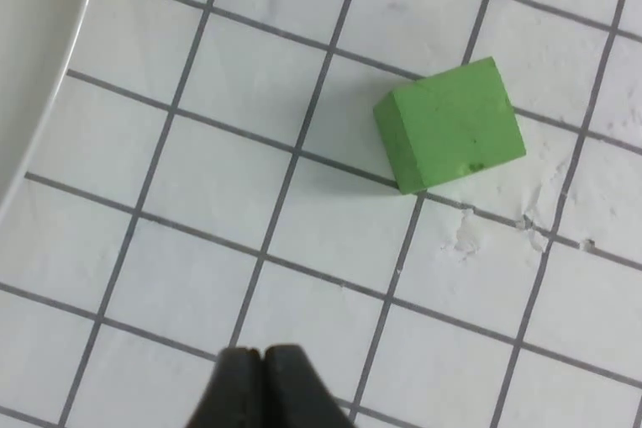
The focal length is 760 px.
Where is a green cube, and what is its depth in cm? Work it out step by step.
Position in the image: (444, 116)
Opposite edges: (385, 147), (510, 105)
Apparent size = √((510 - 385)² + (147 - 105)²) = 132 px
True size ≈ 4.4 cm
Depth = focal length · true size / apparent size = 760 · 4.4 / 132 = 25.3 cm
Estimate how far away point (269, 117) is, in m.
0.285
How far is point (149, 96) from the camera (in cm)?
28.5
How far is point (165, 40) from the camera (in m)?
0.287
